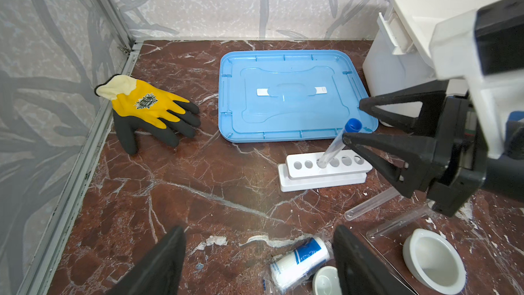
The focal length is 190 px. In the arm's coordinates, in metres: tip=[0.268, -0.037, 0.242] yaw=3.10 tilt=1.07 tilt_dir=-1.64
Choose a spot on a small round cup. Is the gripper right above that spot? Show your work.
Small round cup: at (324, 280)
Going straight down, the gripper lands at: (249, 259)
Offset right in the picture ≈ 0.099 m
Offset up in the picture ≈ -0.024 m
Picture right, in the arm's axes = (cos(yaw), sin(yaw)) = (cos(3.10), sin(3.10)) = (-0.999, 0.042)
Picture up, in the arm's axes = (-sin(yaw), cos(yaw)) = (-0.042, -0.999)
Move = offset right × picture right + offset up × picture up = 0.099 × (-0.999, 0.042) + (-0.024) × (-0.042, -0.999) = (-0.098, 0.028) m
Goal = tip + move = (0.268, -0.037) + (-0.098, 0.028) = (0.170, -0.009) m
Distance to move = √((-0.098)² + 0.028²) = 0.102 m
Lined up (within 0.02 m)? 0.102 ≥ 0.02, so no
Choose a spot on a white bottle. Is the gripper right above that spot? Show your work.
White bottle: at (300, 262)
Going straight down, the gripper lands at: (249, 259)
Offset right in the picture ≈ 0.070 m
Offset up in the picture ≈ -0.005 m
Picture right, in the arm's axes = (cos(yaw), sin(yaw)) = (cos(3.10), sin(3.10)) = (-0.999, 0.042)
Picture up, in the arm's axes = (-sin(yaw), cos(yaw)) = (-0.042, -0.999)
Move = offset right × picture right + offset up × picture up = 0.070 × (-0.999, 0.042) + (-0.005) × (-0.042, -0.999) = (-0.070, 0.008) m
Goal = tip + move = (0.268, -0.037) + (-0.070, 0.008) = (0.198, -0.029) m
Distance to move = √((-0.070)² + 0.008²) = 0.070 m
Lined up (within 0.02 m)? 0.070 ≥ 0.02, so no
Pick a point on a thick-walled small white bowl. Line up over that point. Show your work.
Thick-walled small white bowl: at (414, 241)
Going straight down, the gripper lands at: (249, 259)
Offset right in the picture ≈ 0.236 m
Offset up in the picture ≈ 0.018 m
Picture right, in the arm's axes = (cos(yaw), sin(yaw)) = (cos(3.10), sin(3.10)) = (-0.999, 0.042)
Picture up, in the arm's axes = (-sin(yaw), cos(yaw)) = (-0.042, -0.999)
Move = offset right × picture right + offset up × picture up = 0.236 × (-0.999, 0.042) + 0.018 × (-0.042, -0.999) = (-0.237, -0.008) m
Goal = tip + move = (0.268, -0.037) + (-0.237, -0.008) = (0.031, -0.045) m
Distance to move = √((-0.237)² + (-0.008)²) = 0.237 m
Lined up already (within 0.02 m)? 0.237 ≥ 0.02, so no
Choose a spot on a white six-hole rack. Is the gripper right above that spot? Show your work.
White six-hole rack: at (312, 183)
Going straight down, the gripper lands at: (249, 259)
Offset right in the picture ≈ 0.108 m
Offset up in the picture ≈ 0.102 m
Picture right, in the arm's axes = (cos(yaw), sin(yaw)) = (cos(3.10), sin(3.10)) = (-0.999, 0.042)
Picture up, in the arm's axes = (-sin(yaw), cos(yaw)) = (-0.042, -0.999)
Move = offset right × picture right + offset up × picture up = 0.108 × (-0.999, 0.042) + 0.102 × (-0.042, -0.999) = (-0.112, -0.097) m
Goal = tip + move = (0.268, -0.037) + (-0.112, -0.097) = (0.156, -0.134) m
Distance to move = √((-0.112)² + (-0.097)²) = 0.148 m
Lined up (within 0.02 m)? 0.148 ≥ 0.02, so no
